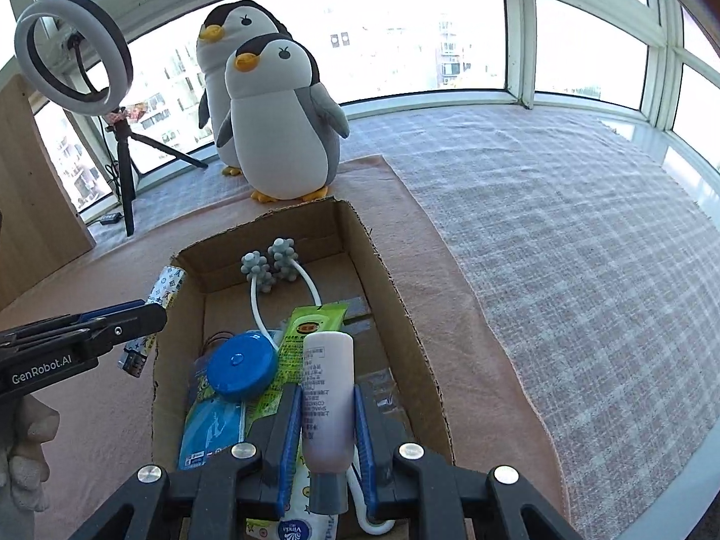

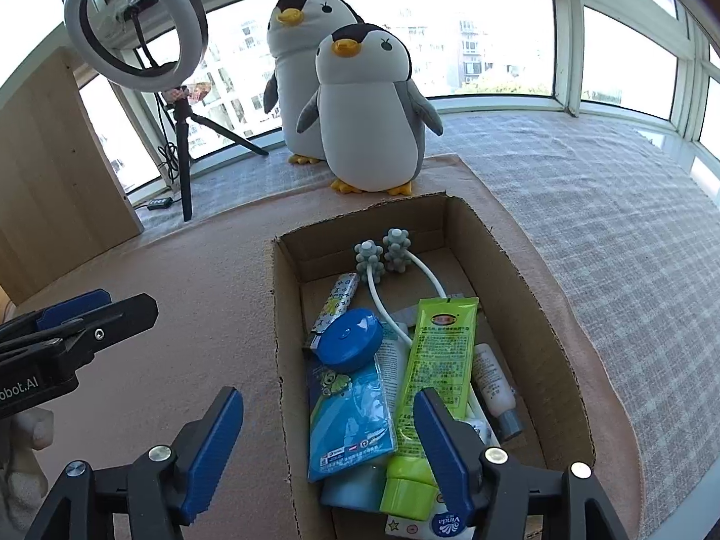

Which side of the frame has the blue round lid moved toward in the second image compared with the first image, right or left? right
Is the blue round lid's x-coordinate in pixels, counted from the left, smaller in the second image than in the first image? no
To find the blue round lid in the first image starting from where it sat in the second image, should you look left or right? left
